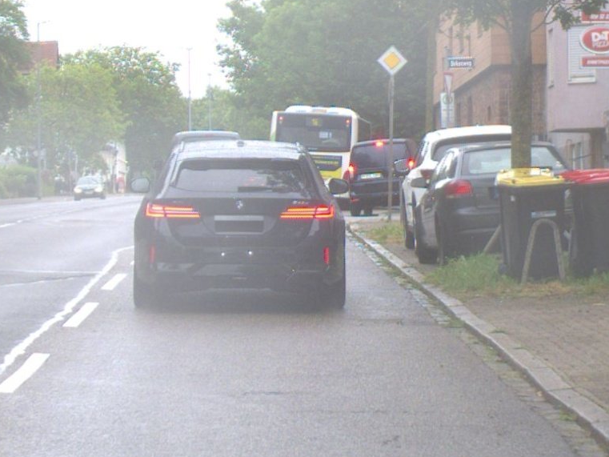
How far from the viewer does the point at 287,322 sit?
76.6ft

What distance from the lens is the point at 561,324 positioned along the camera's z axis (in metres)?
22.2

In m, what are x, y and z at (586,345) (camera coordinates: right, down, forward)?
(2.07, 0.85, 20.12)

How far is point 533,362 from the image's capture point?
1879 centimetres

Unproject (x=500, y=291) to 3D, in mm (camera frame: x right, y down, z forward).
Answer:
(1851, 590, 25890)

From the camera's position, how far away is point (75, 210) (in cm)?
2334

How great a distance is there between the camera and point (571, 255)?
2648 centimetres

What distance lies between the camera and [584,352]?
19.5 metres

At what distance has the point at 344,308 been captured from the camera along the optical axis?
23.7m

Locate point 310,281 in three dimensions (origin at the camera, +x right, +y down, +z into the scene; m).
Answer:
(0.05, 0.45, 23.34)

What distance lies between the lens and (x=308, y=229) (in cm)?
2337

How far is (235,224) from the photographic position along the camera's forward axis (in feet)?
76.3
